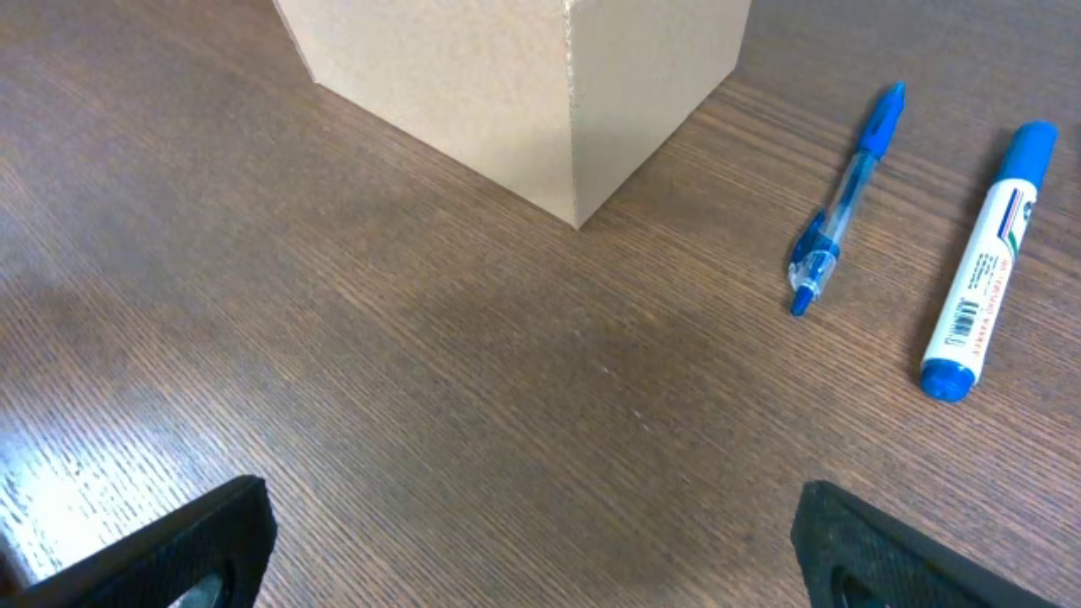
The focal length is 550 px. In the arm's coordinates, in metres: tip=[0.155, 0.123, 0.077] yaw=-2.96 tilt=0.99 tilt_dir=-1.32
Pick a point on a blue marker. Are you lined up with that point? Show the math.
Blue marker: at (955, 355)
Going straight down, the gripper lands at: (564, 565)
Gap right in the picture ≈ 0.131 m
Gap up in the picture ≈ 0.060 m
Picture right, in the arm's axes = (cos(yaw), sin(yaw)) = (cos(-2.96), sin(-2.96)) = (-0.984, -0.181)
Picture up, in the arm's axes = (-sin(yaw), cos(yaw)) = (0.181, -0.984)
Move = gap right * picture right + gap up * picture up = 0.131 * (-0.984, -0.181) + 0.060 * (0.181, -0.984) = (-0.118, -0.083) m
New position = tip + move = (0.155, 0.123) + (-0.118, -0.083) = (0.037, 0.040) m
Distance to move = sqrt((-0.118)^2 + (-0.083)^2) = 0.144 m
Lined up (within 0.02 m)? 0.144 >= 0.02, so no
